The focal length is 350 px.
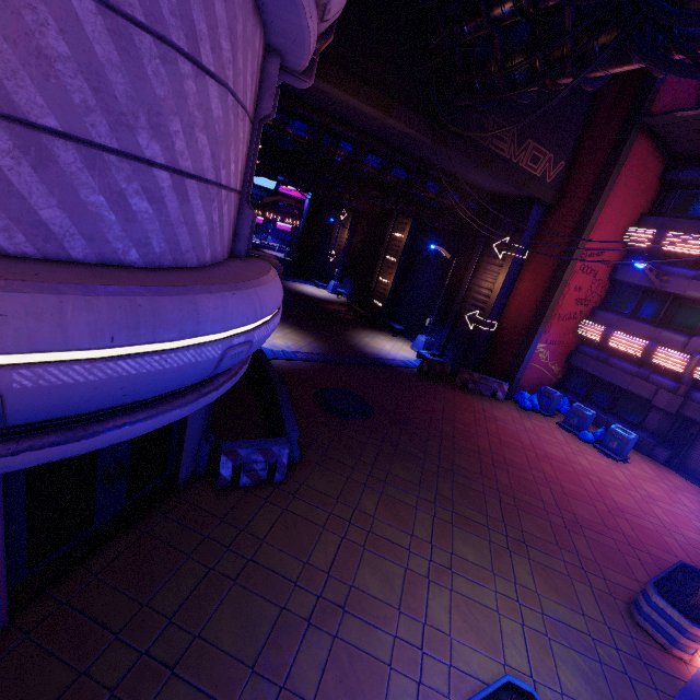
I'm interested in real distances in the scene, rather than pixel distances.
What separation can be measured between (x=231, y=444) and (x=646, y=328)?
18.7 metres

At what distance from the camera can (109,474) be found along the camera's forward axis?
16.9 feet

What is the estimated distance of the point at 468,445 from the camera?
12047 mm

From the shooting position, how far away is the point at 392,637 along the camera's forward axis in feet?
18.0

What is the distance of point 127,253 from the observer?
11.4 feet

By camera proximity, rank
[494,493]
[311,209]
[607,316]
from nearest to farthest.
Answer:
[494,493] → [607,316] → [311,209]

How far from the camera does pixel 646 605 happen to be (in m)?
6.88

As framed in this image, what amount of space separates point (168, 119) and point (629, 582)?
476 inches

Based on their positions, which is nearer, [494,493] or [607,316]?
[494,493]

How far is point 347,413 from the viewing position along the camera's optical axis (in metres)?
11.6

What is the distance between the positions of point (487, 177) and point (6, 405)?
55.9 feet

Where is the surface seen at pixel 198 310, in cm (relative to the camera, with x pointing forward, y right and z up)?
(344, -149, 39)

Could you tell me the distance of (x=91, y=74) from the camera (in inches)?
109

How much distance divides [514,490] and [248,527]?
304 inches

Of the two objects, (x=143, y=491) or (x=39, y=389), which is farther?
(x=143, y=491)

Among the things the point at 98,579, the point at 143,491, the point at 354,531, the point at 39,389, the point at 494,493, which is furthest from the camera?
the point at 494,493

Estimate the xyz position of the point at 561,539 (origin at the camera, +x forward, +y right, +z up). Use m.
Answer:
(8.80, 5.32, -4.77)

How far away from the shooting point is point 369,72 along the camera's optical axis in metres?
10.5

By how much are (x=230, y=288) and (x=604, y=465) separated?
51.6 ft

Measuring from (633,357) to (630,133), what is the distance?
9569 mm

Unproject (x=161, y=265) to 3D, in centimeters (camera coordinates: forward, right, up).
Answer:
(383, -207, 93)

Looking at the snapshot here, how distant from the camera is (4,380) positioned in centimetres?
235
